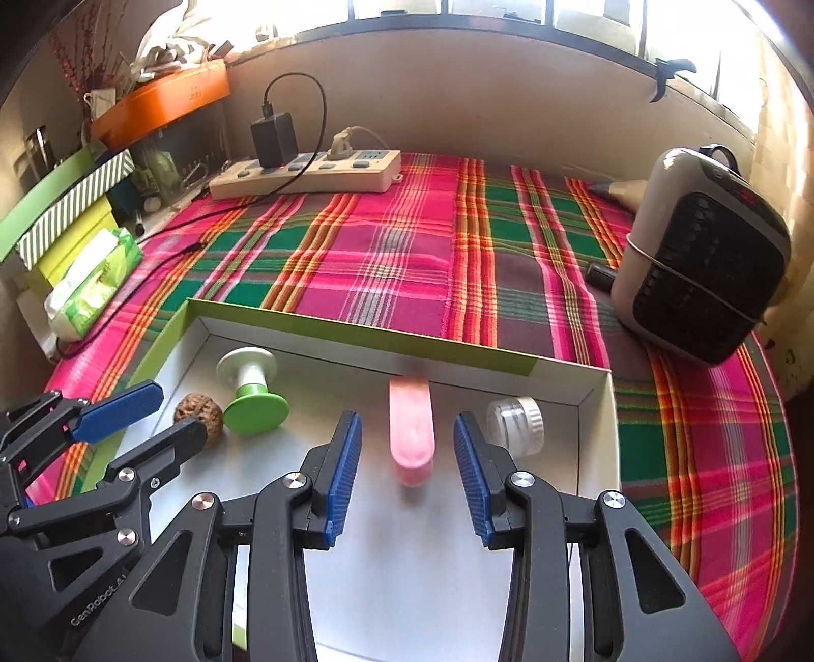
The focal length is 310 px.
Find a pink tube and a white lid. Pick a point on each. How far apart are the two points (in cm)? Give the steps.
Pink tube: pixel (411, 433), depth ≈ 12.1 cm
White lid: pixel (514, 424), depth ≈ 11.9 cm
Offset across the image ≈ 4.2 cm
Depth offset = 12.1 - 11.9 = 0.2 cm
Total distance = sqrt(offset across the image^2 + depth offset^2) = sqrt(4.2^2 + 0.2^2) = 4.2 cm
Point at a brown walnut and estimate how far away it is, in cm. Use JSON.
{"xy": [199, 411], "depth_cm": 13.0}
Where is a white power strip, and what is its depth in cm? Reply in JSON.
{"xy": [306, 175], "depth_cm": 30.1}
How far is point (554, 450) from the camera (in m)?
0.135
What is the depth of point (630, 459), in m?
0.129
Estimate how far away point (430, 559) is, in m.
0.110
